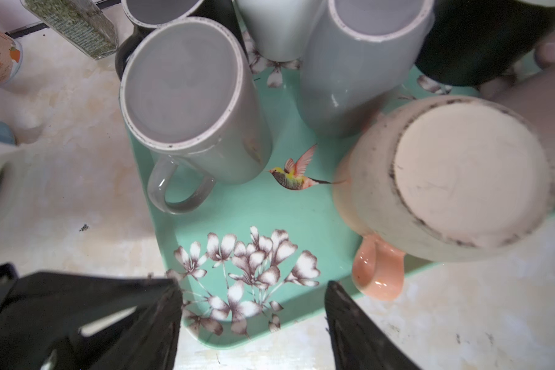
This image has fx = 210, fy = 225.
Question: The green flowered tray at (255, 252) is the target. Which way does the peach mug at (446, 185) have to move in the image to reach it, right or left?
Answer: left

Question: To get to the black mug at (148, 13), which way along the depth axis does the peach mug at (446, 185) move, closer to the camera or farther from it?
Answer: farther

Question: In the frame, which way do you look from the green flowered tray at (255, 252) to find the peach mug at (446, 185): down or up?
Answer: up

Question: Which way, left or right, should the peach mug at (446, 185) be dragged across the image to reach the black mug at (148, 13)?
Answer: left

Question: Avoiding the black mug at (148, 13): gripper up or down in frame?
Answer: down

